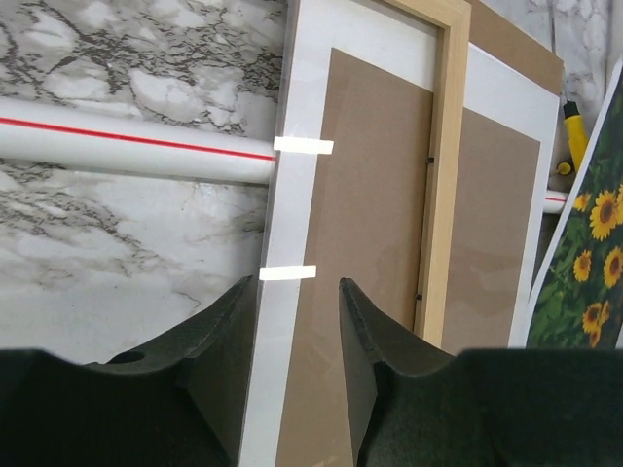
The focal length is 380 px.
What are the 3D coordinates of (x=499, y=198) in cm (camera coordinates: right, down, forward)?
(16.6, -3.5, 34.0)

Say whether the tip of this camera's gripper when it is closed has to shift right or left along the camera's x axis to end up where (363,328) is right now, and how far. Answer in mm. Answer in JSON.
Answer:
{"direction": "right", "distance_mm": 19}

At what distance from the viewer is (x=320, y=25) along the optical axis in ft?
0.721

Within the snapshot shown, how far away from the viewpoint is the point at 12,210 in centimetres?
17.2

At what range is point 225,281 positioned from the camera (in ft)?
0.752

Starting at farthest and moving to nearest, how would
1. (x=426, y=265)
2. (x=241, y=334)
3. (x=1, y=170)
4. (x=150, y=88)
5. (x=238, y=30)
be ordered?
(x=426, y=265) → (x=238, y=30) → (x=150, y=88) → (x=1, y=170) → (x=241, y=334)

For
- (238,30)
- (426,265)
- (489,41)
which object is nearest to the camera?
(238,30)

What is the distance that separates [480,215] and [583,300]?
0.888 feet

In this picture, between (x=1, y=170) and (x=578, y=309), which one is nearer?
(x=1, y=170)

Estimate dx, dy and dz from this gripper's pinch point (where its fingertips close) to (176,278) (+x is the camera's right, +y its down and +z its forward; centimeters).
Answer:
(-7.1, 0.4, 6.4)

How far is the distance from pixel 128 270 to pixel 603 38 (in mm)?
669

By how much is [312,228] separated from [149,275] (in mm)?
96

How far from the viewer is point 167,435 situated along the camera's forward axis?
0.061 m

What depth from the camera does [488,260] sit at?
341mm

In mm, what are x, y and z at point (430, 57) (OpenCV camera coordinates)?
(82, -128, 269)

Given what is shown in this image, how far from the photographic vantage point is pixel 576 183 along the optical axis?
0.412 meters

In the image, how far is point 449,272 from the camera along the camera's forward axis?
0.312 metres

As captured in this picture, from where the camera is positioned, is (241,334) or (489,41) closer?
(241,334)

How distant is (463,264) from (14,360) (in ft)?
1.069

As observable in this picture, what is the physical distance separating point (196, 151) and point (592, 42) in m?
0.581

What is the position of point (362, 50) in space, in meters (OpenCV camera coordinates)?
(0.030, -0.118, 0.237)

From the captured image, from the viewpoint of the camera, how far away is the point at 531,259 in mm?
384

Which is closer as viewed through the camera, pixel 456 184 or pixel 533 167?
pixel 456 184

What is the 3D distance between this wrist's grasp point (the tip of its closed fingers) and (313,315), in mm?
97

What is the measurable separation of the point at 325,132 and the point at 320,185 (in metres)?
0.032

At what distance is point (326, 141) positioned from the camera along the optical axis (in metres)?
0.231

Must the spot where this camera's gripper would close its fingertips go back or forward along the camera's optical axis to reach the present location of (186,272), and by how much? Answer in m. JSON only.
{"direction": "forward", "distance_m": 0.067}
